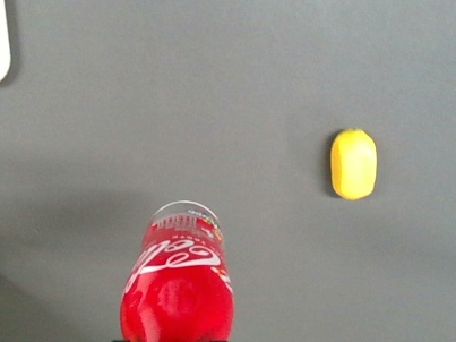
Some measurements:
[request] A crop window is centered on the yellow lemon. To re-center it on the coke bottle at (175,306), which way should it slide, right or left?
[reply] left
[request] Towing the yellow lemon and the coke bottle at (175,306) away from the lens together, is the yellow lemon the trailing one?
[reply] no
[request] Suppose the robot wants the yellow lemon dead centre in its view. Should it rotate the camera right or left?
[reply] right
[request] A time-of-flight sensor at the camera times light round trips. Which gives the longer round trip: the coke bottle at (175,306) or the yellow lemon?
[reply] the yellow lemon
